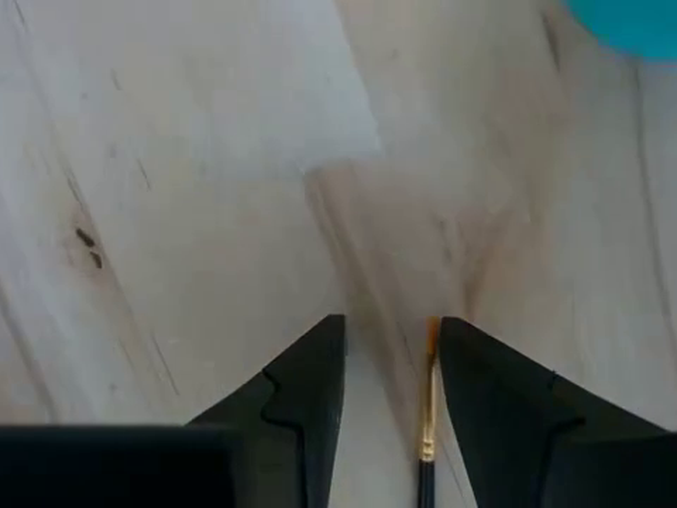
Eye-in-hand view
> Viewing this photo on a small screen that starts at the top and scrolls down, which of the thin paint brush located at (428, 409) or the teal cup located at (669, 26) comes into view last?
a: the thin paint brush b: the teal cup
a
> If the image were cropped to keep only x >= width / 2, would the teal cup located at (669, 26) be cut out?
a: no b: yes
a
> If I tell you to grab whichever is farther right in the image, which do you take, the thin paint brush located at (428, 409) or the teal cup located at (669, 26)?
a: the thin paint brush b: the teal cup
b
> If the items were listed from top to bottom as they appear in the image, would the thin paint brush located at (428, 409) come after the teal cup located at (669, 26)?
a: no b: yes
b
